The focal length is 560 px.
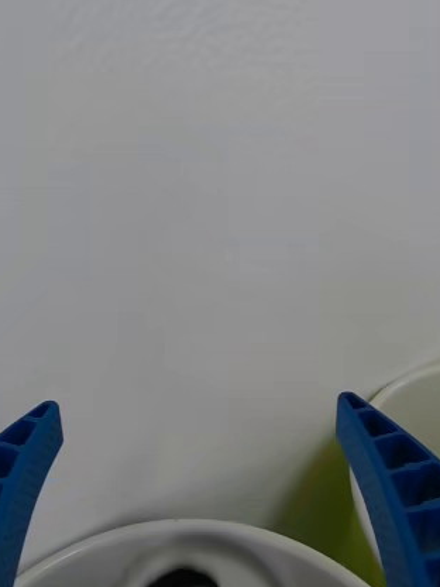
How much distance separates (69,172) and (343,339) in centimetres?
17.0

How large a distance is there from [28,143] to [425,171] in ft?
0.61

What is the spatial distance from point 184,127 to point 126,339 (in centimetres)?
8.1

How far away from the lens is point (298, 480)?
12.50 inches

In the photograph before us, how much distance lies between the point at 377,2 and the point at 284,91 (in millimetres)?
53

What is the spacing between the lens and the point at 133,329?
0.21 metres

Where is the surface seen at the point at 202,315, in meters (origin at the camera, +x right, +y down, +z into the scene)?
(-0.007, 0.009, 0.227)

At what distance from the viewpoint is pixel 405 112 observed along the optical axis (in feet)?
0.79

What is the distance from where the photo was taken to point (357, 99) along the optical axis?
0.22 meters

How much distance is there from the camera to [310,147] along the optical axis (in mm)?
220

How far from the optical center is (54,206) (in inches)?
6.85

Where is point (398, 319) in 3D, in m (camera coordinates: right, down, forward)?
(0.097, 0.014, 0.306)

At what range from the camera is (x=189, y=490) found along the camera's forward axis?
0.27 meters

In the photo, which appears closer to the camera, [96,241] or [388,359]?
[96,241]

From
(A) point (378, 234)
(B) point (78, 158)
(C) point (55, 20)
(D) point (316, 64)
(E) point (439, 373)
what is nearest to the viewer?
(C) point (55, 20)

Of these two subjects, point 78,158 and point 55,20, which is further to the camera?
point 78,158

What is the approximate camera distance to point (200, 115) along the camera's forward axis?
0.617 feet

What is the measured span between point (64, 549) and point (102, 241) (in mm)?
141

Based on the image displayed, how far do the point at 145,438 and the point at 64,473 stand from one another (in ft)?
0.12

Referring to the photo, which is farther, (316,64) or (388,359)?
(388,359)

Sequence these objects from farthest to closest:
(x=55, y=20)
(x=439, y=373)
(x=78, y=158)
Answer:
(x=439, y=373) → (x=78, y=158) → (x=55, y=20)

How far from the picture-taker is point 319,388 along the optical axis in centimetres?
29.5

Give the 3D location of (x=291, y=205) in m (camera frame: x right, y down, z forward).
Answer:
(0.029, -0.037, 0.228)
